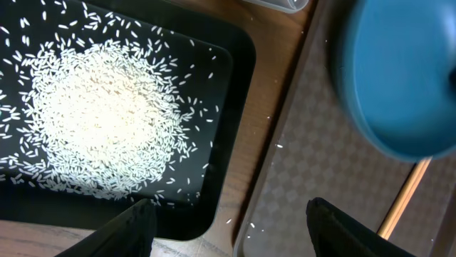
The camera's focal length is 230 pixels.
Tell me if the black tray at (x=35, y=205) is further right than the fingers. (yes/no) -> no
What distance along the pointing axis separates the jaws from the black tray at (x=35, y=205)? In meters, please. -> approximately 0.074 m
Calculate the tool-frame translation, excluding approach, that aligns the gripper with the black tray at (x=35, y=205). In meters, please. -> 0.164 m left, then 0.072 m down
